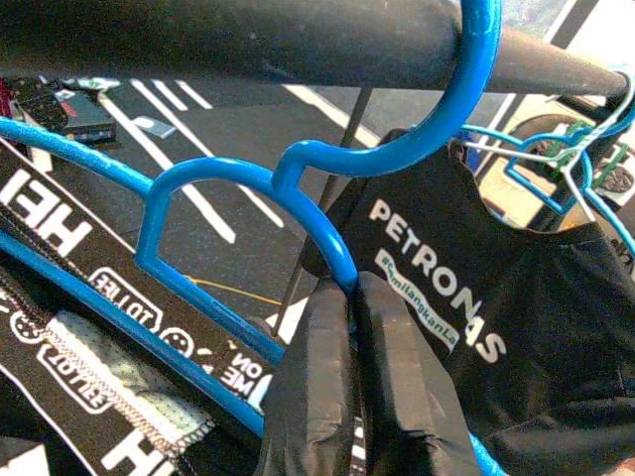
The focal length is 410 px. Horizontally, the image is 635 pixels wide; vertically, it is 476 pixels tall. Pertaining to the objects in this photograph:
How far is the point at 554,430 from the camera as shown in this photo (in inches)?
16.53

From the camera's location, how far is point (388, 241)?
0.58 meters

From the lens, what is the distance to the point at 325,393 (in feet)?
0.20

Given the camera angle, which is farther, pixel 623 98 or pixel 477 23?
pixel 623 98

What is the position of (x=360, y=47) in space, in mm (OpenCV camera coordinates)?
(7, -32, 69)

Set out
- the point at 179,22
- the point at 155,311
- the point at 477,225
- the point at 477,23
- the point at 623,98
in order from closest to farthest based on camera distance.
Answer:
1. the point at 179,22
2. the point at 477,23
3. the point at 155,311
4. the point at 623,98
5. the point at 477,225

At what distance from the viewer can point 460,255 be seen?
19.37 inches

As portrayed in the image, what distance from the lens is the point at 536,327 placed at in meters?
0.43

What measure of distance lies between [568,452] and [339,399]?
45.4cm

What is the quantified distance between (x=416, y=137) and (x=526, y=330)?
1.406ft

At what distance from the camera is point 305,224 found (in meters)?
0.10

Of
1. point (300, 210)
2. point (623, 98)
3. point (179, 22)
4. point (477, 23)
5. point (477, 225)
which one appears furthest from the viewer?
point (477, 225)

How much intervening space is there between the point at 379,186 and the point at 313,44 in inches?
20.41

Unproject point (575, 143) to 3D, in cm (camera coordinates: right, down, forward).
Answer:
(24.8, -9.1, 39.4)

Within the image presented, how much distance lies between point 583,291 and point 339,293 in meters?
0.40

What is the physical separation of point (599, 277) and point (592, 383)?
10.7 centimetres

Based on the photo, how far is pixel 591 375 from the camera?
15.81 inches

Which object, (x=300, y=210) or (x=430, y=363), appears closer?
(x=430, y=363)

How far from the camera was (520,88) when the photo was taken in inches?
5.57

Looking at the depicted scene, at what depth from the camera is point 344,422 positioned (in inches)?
2.37

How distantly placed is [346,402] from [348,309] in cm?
3.2

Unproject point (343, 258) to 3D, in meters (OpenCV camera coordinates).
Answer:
(0.006, 0.005, 0.098)

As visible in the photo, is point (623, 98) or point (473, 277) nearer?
point (623, 98)
